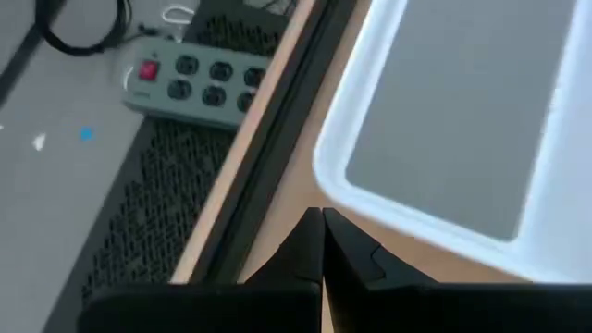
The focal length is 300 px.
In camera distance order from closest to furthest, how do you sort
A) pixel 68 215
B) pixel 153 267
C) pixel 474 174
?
pixel 474 174 < pixel 153 267 < pixel 68 215

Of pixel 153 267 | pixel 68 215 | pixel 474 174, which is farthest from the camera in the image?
pixel 68 215

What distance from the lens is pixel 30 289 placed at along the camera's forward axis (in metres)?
0.977

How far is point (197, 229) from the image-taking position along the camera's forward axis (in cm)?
14.6

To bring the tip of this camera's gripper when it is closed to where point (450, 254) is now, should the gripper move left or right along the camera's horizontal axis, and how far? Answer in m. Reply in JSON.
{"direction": "right", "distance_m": 0.067}

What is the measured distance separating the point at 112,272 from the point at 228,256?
33.1 cm

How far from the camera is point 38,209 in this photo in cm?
101.4

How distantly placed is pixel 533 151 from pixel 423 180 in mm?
63

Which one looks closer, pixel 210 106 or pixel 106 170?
pixel 210 106

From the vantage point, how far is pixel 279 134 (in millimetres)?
148

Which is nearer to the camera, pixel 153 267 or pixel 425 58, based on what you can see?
pixel 425 58

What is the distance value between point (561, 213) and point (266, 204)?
5.70 inches

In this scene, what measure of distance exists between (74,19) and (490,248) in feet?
4.567

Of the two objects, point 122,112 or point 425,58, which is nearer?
point 425,58

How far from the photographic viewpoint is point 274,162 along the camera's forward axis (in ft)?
0.486

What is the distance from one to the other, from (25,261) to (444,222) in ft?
4.336

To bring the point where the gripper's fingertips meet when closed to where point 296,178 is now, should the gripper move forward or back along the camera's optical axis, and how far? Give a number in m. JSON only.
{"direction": "forward", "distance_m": 0.048}

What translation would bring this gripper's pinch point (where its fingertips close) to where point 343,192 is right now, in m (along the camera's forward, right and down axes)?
(0.041, 0.013, -0.007)

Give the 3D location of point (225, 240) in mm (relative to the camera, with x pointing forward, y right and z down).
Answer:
(139, -34, 33)

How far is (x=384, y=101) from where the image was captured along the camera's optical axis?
164mm

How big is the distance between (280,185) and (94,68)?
48.47 inches

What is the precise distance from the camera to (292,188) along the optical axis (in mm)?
157

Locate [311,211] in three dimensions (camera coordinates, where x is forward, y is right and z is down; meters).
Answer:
(0.101, 0.004, 0.014)

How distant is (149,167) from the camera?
403 mm

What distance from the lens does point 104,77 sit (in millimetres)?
1072

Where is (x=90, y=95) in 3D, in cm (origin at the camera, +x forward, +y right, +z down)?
(106.4, -74.6, -26.5)

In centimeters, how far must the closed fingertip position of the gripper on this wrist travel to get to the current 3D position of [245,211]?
4.7
